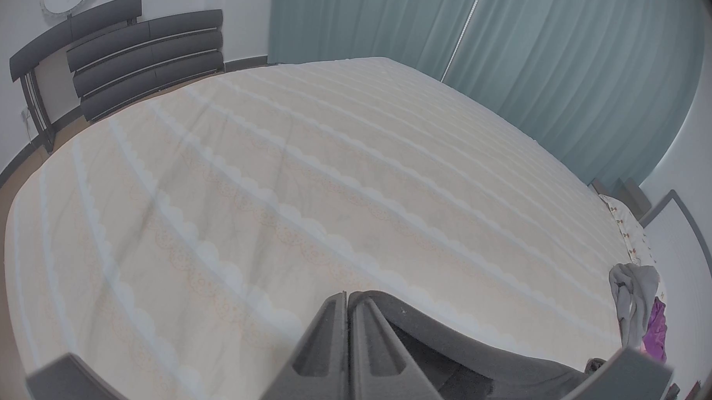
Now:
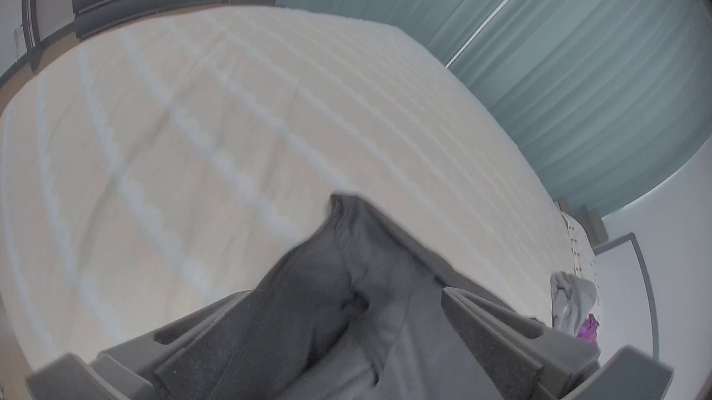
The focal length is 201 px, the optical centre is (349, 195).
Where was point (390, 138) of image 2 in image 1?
[398, 180]
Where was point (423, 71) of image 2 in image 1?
[420, 93]
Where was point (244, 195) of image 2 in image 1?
[233, 290]
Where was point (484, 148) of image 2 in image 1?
[506, 157]
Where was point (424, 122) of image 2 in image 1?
[434, 148]
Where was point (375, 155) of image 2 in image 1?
[383, 205]
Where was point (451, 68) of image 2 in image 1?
[447, 80]
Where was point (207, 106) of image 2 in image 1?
[190, 190]
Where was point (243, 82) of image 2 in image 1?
[226, 155]
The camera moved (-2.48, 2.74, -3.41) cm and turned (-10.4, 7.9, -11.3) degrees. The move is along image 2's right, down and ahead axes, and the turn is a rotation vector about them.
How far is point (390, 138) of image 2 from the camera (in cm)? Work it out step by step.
Same point in image 1: (398, 180)
Lens distortion: small
With the camera's turn undone = (398, 180) rotated by (10.4, -7.9, 11.3) degrees = (376, 151)
Disparity in x = 376 - 390 = -14 px
Pixels from centre = 376 - 349 = 27 px
Depth = (focal length · move right - pixels from centre · move ahead) / disparity = (201 · (-2.48) - 27 · (-3.41)) / (-14) = (-498.48 - (-92.07)) / (-14) = -406.41 / (-14) = 29.0 cm
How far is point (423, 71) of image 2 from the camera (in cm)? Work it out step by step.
Same point in image 1: (420, 93)
Lens distortion: too large to triangulate
Estimated depth ≈ 59.3 cm
